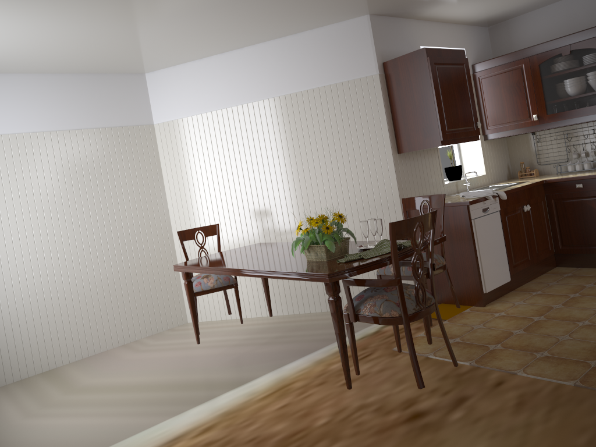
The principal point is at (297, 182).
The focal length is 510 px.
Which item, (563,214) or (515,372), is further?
(563,214)

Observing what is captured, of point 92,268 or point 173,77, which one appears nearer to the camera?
point 92,268

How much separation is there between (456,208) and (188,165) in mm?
2466

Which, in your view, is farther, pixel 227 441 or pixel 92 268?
pixel 92 268

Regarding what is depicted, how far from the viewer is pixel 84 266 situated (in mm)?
4446

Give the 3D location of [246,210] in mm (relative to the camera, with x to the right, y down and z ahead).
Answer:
(-473, 258, 4727)

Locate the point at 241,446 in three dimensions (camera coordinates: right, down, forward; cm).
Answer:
(-26, 125, 242)

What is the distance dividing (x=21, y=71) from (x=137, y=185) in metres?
1.34

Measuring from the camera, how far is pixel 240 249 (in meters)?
3.73

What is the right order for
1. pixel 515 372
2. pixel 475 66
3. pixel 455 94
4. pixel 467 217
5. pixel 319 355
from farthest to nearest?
pixel 475 66, pixel 455 94, pixel 467 217, pixel 319 355, pixel 515 372

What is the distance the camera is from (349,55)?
14.3ft

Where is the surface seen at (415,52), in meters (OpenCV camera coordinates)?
(0.93, -1.03, 4.07)

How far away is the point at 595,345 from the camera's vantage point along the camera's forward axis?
286 cm

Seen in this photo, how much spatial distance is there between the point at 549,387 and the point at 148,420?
212 cm

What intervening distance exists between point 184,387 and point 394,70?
287 cm

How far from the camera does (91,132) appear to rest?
4.60 meters

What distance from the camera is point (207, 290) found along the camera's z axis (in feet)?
12.3

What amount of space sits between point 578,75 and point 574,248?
150 cm

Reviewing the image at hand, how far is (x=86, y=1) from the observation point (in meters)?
3.06

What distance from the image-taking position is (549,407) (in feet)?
7.57

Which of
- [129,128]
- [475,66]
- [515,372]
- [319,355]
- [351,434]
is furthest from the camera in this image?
[475,66]

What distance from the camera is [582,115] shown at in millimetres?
4450

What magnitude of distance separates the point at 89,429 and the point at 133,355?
4.33 ft
